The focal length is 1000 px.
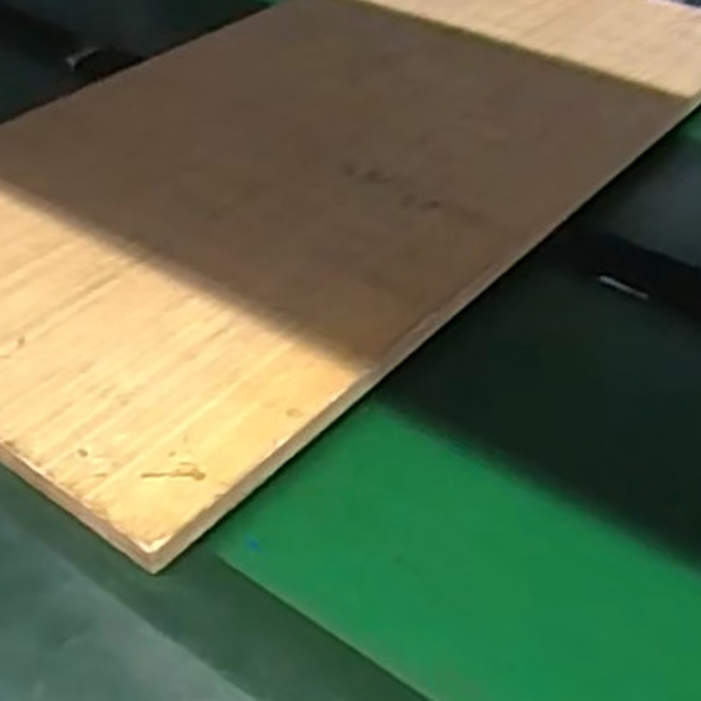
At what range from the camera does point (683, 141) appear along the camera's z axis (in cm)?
73.7

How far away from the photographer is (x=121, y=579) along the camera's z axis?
16.11 inches

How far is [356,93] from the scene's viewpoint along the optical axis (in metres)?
0.705

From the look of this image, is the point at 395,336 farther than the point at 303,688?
Yes

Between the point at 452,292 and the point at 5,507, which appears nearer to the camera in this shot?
the point at 5,507

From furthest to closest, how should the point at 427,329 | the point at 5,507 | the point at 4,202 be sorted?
the point at 4,202 → the point at 427,329 → the point at 5,507

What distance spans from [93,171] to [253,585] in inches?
13.15

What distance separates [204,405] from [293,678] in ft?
0.465

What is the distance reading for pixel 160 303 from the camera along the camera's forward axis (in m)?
0.525

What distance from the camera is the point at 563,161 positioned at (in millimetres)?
658

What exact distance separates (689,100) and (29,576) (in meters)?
0.569

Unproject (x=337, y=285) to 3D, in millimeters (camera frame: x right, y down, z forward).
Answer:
(-7, -35, 537)

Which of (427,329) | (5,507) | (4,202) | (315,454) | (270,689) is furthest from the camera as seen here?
(4,202)

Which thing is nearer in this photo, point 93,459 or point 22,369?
point 93,459

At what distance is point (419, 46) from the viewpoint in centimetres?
79.4

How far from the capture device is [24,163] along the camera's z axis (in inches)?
25.22

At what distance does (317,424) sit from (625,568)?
0.151 meters

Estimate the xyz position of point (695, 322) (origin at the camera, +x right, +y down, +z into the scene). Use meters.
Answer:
(0.194, -0.016, 0.573)

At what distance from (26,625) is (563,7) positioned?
2.238 feet

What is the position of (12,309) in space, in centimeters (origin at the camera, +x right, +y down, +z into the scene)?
(-17.7, -2.2, 51.6)

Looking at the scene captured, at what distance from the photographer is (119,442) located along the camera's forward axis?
444 mm

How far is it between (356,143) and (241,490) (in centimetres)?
29.5

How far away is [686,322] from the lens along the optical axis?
574 mm
